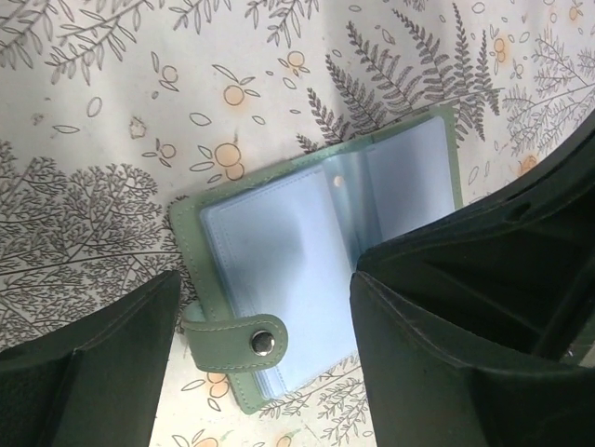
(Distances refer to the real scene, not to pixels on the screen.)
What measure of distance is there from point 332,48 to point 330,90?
0.02 m

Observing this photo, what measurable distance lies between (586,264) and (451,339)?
0.07 m

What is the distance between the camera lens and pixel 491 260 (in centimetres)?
15.3

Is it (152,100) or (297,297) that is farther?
(297,297)

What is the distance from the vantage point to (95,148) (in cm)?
13.7

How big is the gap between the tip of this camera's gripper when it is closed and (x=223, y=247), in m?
0.03

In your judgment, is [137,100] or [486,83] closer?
[137,100]

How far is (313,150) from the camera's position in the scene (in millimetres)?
184

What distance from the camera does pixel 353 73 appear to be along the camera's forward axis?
0.622 feet

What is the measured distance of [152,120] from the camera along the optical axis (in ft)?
0.48

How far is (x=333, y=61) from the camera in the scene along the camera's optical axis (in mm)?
183

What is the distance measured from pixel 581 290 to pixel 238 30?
0.15m

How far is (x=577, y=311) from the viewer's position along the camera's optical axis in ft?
0.44

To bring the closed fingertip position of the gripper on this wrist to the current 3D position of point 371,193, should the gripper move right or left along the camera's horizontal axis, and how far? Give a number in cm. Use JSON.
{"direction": "right", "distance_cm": 4.7}

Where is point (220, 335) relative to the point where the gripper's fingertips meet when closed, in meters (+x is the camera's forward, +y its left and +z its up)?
(0.003, 0.018, -0.023)

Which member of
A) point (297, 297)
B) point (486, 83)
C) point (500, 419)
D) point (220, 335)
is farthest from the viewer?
point (486, 83)

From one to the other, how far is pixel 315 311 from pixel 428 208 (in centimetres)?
8.8

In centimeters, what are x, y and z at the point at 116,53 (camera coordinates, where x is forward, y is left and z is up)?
(13.6, 6.4, 6.0)

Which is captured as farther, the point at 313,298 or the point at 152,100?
the point at 313,298

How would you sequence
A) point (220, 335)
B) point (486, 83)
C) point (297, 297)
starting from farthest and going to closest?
1. point (486, 83)
2. point (297, 297)
3. point (220, 335)

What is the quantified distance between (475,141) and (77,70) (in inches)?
8.27

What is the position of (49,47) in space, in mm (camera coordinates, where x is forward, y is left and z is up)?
(126, 82, 58)

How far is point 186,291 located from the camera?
16.2 centimetres

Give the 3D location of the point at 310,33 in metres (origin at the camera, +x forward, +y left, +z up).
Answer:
(0.175, -0.005, 0.082)

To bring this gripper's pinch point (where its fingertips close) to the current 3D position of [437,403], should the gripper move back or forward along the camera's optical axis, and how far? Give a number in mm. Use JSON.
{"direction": "back", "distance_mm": 73}

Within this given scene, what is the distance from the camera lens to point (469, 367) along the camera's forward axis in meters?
0.07

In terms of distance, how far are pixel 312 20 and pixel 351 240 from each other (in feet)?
0.33
